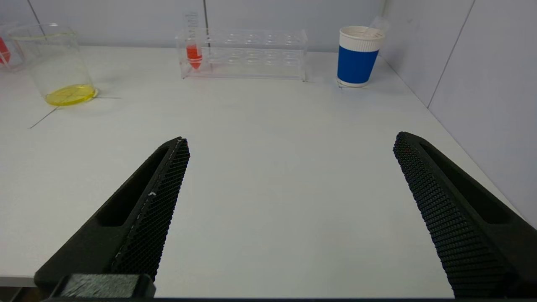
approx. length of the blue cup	11.1 centimeters.
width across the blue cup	6.3 centimeters.
